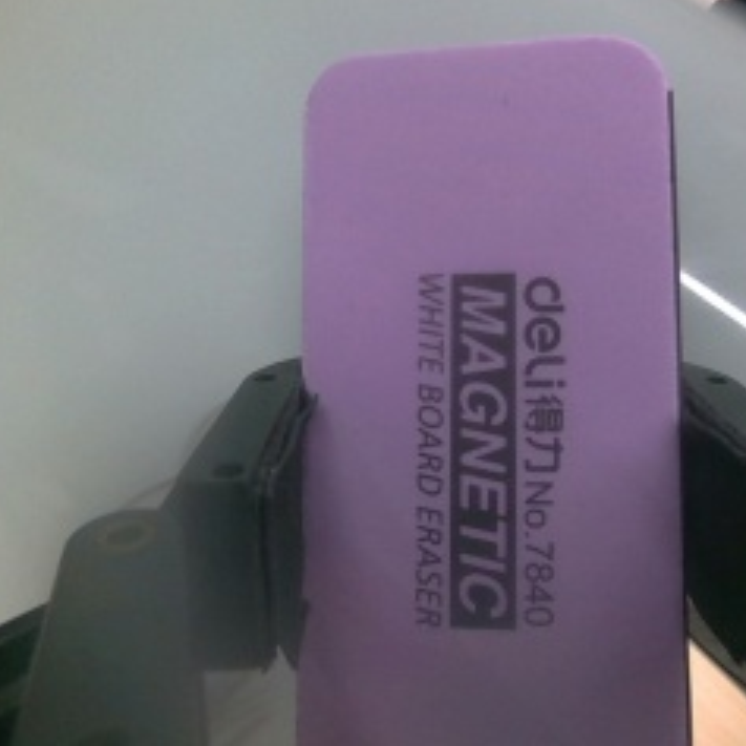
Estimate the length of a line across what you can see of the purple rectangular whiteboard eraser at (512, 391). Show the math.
Actual size ≈ 4.6 cm
Edges: (313, 391), (678, 391)
Apparent size = 678 - 313 = 365 px
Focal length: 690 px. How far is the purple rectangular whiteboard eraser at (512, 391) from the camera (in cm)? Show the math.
Distance from the camera = focal length * actual size / apparent size = 690 * 4.6 / 365 = 8.7 cm
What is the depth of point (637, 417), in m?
0.083
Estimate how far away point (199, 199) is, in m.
0.156
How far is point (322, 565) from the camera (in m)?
0.089
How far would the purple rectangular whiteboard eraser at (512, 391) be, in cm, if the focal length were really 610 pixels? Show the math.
Distance from the camera = focal length * actual size / apparent size = 610 * 4.6 / 365 = 7.7 cm
